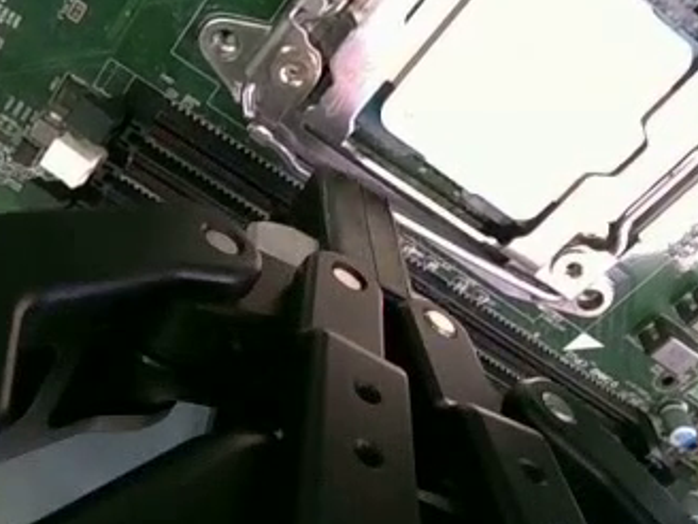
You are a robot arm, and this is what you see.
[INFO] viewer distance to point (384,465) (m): 0.08
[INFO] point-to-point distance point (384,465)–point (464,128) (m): 0.09
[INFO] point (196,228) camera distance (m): 0.11
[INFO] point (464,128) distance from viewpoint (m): 0.16
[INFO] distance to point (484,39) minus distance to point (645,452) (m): -0.05
